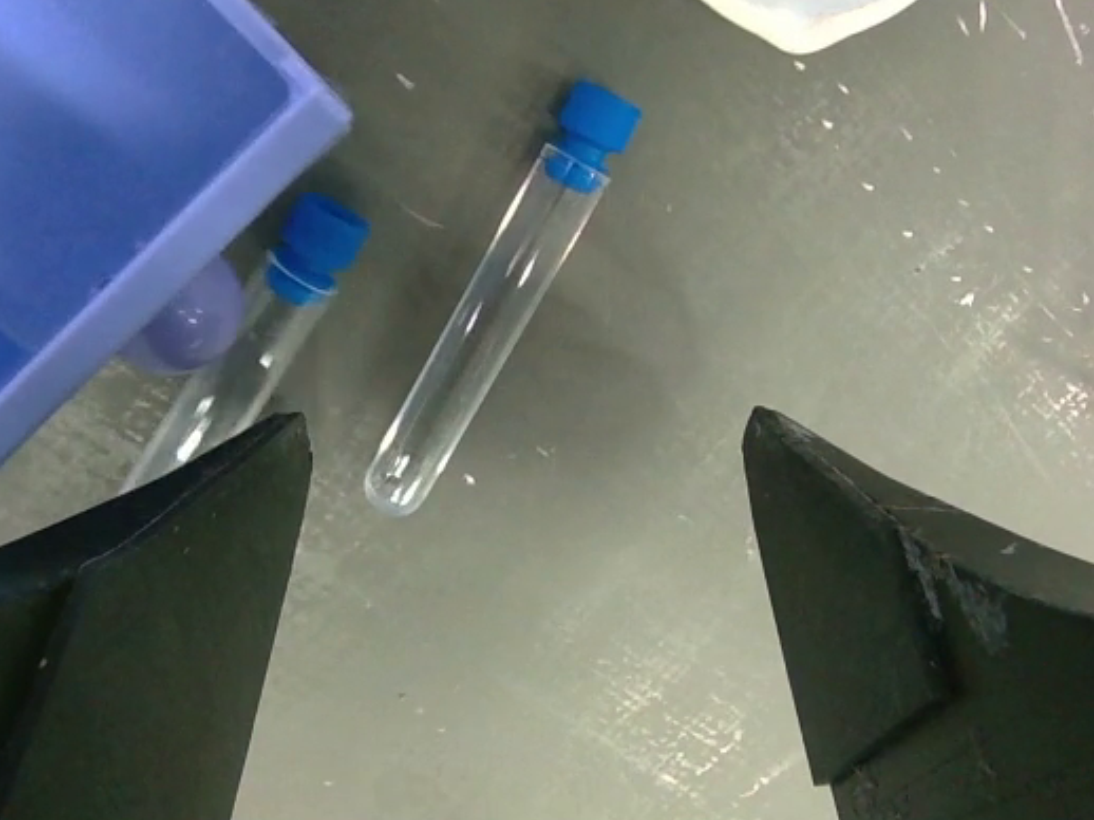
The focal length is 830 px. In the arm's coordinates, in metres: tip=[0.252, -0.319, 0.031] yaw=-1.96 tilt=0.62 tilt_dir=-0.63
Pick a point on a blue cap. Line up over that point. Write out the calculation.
Blue cap: at (326, 233)
Spot straight below the gripper: (510, 403)
Gap right in the picture ≈ -0.033 m
Gap up in the picture ≈ 0.037 m
Picture right, in the arm's axes = (cos(yaw), sin(yaw)) = (cos(-1.96), sin(-1.96)) = (-0.379, -0.925)
Picture up, in the arm's axes = (-sin(yaw), cos(yaw)) = (0.925, -0.379)
Move = gap right × picture right + gap up × picture up = -0.033 × (-0.379, -0.925) + 0.037 × (0.925, -0.379) = (0.047, 0.017) m
New position = tip + move = (0.252, -0.319) + (0.047, 0.017) = (0.299, -0.302) m
Distance to move = √(0.047² + 0.017²) = 0.050 m
Lined up already (within 0.02 m)? 0.050 ≥ 0.02, so no
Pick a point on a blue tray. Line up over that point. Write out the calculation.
Blue tray: at (68, 110)
Spot straight below the gripper: (510, 403)
Gap right in the picture ≈ -0.073 m
Gap up in the picture ≈ 0.057 m
Picture right, in the arm's axes = (cos(yaw), sin(yaw)) = (cos(-1.96), sin(-1.96)) = (-0.379, -0.925)
Picture up, in the arm's axes = (-sin(yaw), cos(yaw)) = (0.925, -0.379)
Move = gap right × picture right + gap up × picture up = -0.073 × (-0.379, -0.925) + 0.057 × (0.925, -0.379) = (0.080, 0.046) m
New position = tip + move = (0.252, -0.319) + (0.080, 0.046) = (0.332, -0.273) m
Distance to move = √(0.080² + 0.046²) = 0.092 m
Lined up already (within 0.02 m)? 0.092 ≥ 0.02, so no
